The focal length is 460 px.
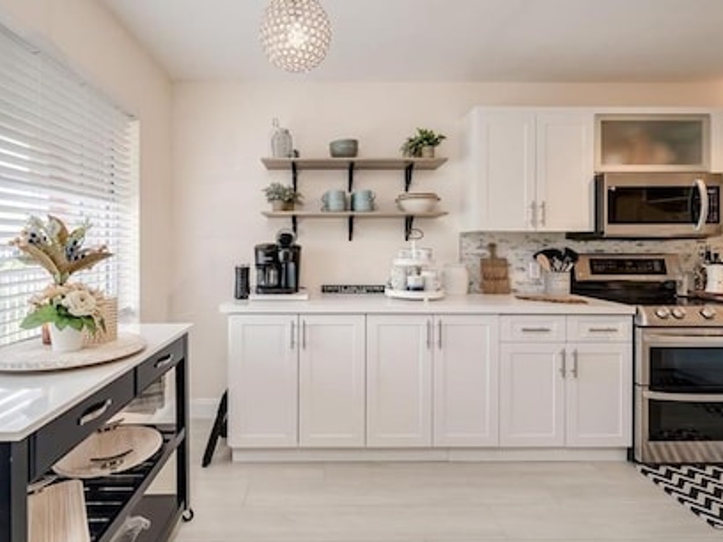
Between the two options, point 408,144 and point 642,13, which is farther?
point 408,144

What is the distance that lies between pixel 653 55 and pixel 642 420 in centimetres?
229

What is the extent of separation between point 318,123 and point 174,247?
1411 millimetres

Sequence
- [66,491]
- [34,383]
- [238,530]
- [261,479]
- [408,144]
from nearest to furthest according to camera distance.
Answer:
[34,383] < [66,491] < [238,530] < [261,479] < [408,144]

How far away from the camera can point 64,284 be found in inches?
59.3

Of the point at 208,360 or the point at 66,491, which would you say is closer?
the point at 66,491

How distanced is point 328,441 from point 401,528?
0.76 m

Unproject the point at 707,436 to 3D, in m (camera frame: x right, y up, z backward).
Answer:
(2.03, -0.98, -2.96)

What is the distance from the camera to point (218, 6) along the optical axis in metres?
2.30

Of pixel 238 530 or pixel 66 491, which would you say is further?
pixel 238 530

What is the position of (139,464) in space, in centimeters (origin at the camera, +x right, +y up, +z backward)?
(-87, -76, -176)

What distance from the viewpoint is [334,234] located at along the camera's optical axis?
3.45 m

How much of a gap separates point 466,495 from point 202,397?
1.97 m

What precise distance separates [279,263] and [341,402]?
978 millimetres

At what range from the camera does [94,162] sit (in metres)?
2.37

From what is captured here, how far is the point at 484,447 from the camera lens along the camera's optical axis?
2.90 metres

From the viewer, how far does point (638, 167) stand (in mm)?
3282

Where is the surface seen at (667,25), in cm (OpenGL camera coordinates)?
(169, 137, -273)

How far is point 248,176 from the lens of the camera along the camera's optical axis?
340cm

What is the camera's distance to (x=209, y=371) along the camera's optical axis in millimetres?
3410

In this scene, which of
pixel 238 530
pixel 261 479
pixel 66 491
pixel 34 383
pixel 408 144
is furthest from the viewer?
pixel 408 144

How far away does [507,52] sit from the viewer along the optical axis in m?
3.00

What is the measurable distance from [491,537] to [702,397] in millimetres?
1695
